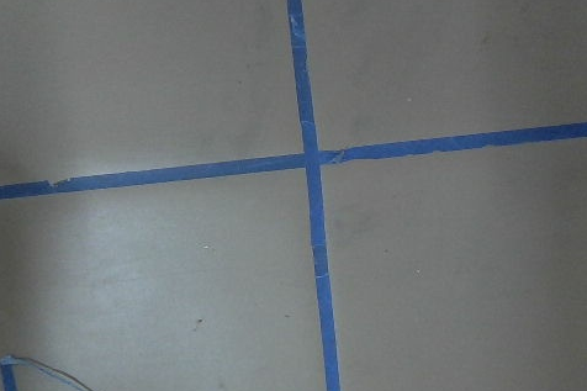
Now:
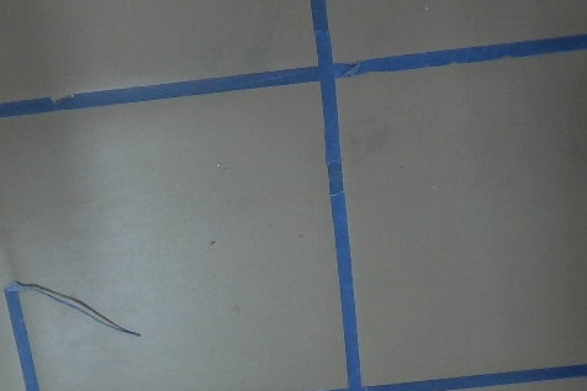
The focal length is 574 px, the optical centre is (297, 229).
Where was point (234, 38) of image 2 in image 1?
[223, 127]
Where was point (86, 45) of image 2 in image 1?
[83, 132]
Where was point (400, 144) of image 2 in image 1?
[384, 229]
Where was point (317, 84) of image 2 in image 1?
[303, 170]
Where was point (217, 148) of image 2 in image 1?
[206, 230]
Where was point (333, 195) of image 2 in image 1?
[318, 277]
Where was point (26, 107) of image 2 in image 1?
[25, 190]
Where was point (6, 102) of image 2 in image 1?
[6, 185]
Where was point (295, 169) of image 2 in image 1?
[281, 251]
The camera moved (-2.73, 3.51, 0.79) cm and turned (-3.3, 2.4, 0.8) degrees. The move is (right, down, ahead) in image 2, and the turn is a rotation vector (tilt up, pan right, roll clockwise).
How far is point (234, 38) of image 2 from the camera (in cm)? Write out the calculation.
In image 1: (223, 127)
Lens distortion: small
Corrected for the turn = (223, 127) rotated by (3.3, -2.4, -0.8) degrees = (196, 93)
Parallax in y = 93 − 38 = 55 px
Pixels from centre = 93 − 229 = -136 px
Depth = (focal length × move down − pixels from centre × move ahead) / parallax = (574 × 3.51 − (-136) × 0.79) / 55 = (2014.74 − (-107.44)) / 55 = 2122.18 / 55 = 38.6 cm
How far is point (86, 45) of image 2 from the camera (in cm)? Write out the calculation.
In image 1: (83, 132)
Lens distortion: small
Corrected for the turn = (83, 132) rotated by (3.3, -2.4, -0.8) degrees = (51, 99)
Parallax in y = 99 − 45 = 54 px
Pixels from centre = 99 − 229 = -130 px
Depth = (focal length × move down − pixels from centre × move ahead) / parallax = (574 × 3.51 − (-130) × 0.79) / 54 = (2014.74 − (-102.7)) / 54 = 2117.44 / 54 = 39.2 cm
